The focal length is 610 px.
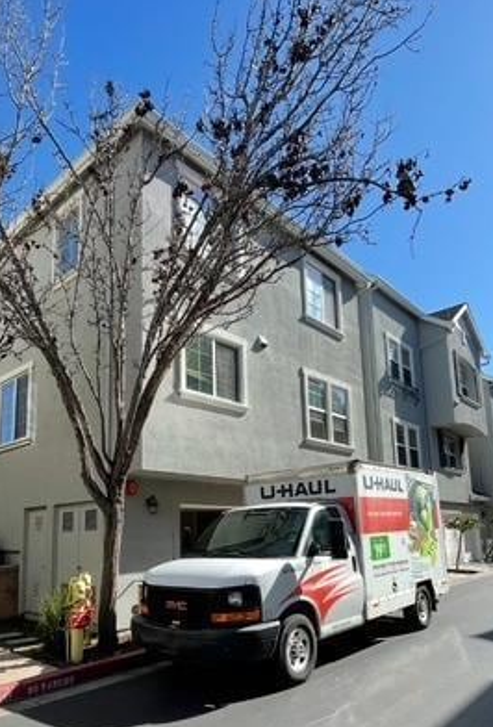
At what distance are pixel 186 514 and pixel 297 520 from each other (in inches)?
207

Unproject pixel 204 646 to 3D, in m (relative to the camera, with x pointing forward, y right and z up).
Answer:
(6.51, -0.47, -3.17)

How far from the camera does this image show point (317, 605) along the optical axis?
7.46 meters

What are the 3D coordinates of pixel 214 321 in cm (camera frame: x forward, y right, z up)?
(1377, -70, 89)

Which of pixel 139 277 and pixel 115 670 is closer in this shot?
pixel 115 670

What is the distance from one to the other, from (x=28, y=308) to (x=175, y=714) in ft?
20.2

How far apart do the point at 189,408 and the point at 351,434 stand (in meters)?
7.30

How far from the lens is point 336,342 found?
18.3 meters

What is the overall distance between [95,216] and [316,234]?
392 centimetres

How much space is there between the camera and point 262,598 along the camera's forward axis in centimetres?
670

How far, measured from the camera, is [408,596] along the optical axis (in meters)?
9.60

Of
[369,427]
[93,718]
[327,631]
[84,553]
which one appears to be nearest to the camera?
[93,718]

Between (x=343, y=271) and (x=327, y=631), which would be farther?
(x=343, y=271)

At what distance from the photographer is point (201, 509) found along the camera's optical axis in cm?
1281

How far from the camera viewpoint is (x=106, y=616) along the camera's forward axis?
8937 millimetres

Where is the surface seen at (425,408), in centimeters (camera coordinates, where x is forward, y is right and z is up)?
(2361, 711, -182)

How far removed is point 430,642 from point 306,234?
21.7 feet

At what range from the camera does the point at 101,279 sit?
34.2 feet

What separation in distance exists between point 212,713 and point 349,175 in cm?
732

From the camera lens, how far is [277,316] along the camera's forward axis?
1595 centimetres

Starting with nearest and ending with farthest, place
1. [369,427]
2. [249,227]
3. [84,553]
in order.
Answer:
[249,227]
[84,553]
[369,427]

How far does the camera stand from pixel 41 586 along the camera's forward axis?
12824 millimetres

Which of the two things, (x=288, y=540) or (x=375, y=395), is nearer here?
(x=288, y=540)
